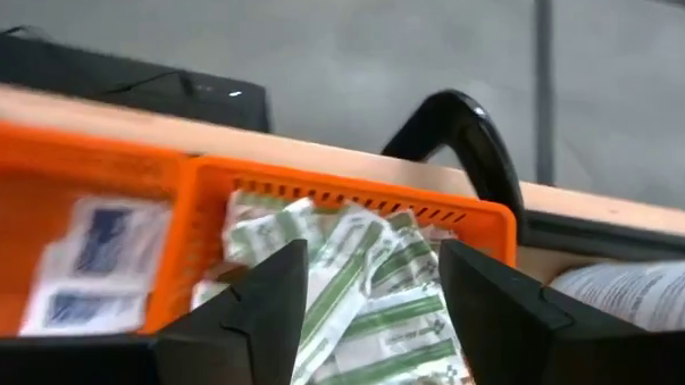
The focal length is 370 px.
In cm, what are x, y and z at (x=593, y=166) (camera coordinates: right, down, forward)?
(84.2, -8.8, 123.3)

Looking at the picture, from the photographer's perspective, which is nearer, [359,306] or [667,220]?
[359,306]

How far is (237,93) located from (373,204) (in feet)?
1.541

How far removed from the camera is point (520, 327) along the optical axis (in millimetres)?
66

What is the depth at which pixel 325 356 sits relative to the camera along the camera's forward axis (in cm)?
15.4

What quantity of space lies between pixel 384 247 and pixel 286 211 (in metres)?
0.045

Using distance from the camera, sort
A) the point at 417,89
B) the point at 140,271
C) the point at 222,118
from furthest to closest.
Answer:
the point at 417,89 > the point at 222,118 > the point at 140,271

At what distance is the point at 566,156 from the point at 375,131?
2.146ft

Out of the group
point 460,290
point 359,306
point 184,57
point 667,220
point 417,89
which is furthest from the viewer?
point 417,89

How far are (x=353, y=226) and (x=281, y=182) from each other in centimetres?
3.7

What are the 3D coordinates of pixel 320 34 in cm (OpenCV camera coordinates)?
(-7.0, -50.7, 118.1)

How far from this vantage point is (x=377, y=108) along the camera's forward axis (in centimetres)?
115.3

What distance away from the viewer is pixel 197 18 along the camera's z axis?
1.115 metres

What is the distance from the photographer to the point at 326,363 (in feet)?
0.507

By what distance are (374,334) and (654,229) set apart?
194mm

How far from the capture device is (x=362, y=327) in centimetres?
15.8

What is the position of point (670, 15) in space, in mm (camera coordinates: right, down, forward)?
(1323, -715, 1481)

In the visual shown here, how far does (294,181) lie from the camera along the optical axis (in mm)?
162

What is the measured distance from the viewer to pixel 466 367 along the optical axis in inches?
6.61

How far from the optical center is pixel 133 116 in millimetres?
208

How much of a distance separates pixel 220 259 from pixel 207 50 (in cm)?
108.8

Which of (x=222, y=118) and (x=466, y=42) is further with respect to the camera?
(x=466, y=42)

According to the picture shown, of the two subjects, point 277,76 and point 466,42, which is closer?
point 277,76
